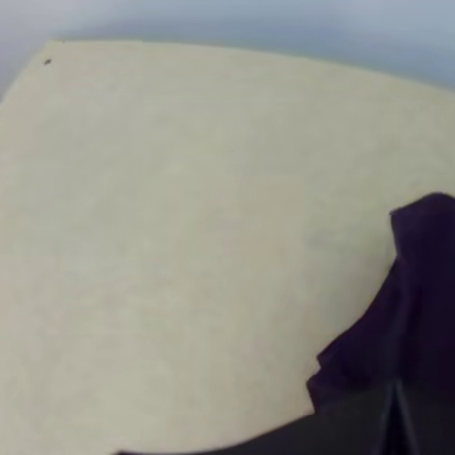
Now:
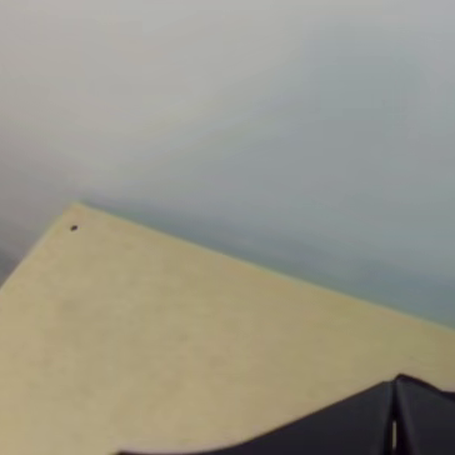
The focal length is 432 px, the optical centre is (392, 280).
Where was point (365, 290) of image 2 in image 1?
[348, 63]
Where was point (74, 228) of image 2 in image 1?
[48, 61]
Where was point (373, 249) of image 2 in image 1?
[353, 17]
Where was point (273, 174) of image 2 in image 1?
out of view
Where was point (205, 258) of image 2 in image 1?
[181, 51]
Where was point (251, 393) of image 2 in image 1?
[234, 156]
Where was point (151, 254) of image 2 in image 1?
[126, 60]
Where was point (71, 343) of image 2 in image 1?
[49, 156]
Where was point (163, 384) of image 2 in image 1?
[142, 166]
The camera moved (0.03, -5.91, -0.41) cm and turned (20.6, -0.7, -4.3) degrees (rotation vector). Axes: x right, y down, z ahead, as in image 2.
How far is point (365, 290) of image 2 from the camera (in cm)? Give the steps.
Match in image 1: (348, 63)
Lens distortion: too large to triangulate
Depth by eye ≈ 33.6 cm
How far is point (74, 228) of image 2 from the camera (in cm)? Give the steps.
Match in image 1: (48, 61)
Lens distortion: too large to triangulate
Depth by eye ≈ 28.4 cm
